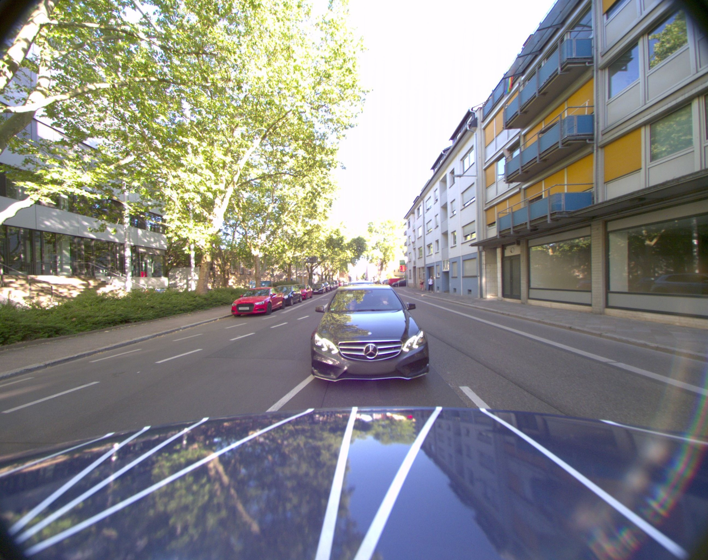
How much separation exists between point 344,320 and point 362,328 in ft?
2.31

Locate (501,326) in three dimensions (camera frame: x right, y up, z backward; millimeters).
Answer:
(5228, -1546, -8905)

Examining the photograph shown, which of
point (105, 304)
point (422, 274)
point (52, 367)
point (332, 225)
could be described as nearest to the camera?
point (52, 367)

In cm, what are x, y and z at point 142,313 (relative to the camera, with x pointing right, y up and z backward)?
(-892, -127, -1043)

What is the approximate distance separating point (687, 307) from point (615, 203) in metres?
3.31

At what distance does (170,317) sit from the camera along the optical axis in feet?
37.6

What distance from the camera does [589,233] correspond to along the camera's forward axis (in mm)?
9403

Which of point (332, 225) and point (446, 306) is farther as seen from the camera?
point (332, 225)

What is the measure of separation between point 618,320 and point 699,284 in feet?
43.1

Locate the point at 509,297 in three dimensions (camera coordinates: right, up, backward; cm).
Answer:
(894, -84, -1447)

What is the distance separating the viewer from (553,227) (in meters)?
10.2

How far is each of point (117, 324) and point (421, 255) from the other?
3314 centimetres

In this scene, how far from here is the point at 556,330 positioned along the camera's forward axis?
26.3 feet

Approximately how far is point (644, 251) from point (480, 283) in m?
7.80

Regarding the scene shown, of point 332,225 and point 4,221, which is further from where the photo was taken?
point 332,225

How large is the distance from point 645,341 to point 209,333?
12797mm

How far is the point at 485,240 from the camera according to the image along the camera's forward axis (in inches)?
667

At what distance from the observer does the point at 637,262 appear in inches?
501

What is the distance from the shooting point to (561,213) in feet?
29.6

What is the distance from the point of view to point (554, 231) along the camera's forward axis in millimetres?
10971

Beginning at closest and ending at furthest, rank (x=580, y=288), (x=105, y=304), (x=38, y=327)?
(x=38, y=327), (x=105, y=304), (x=580, y=288)

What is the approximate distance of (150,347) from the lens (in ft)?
24.1

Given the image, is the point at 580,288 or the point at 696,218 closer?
the point at 696,218
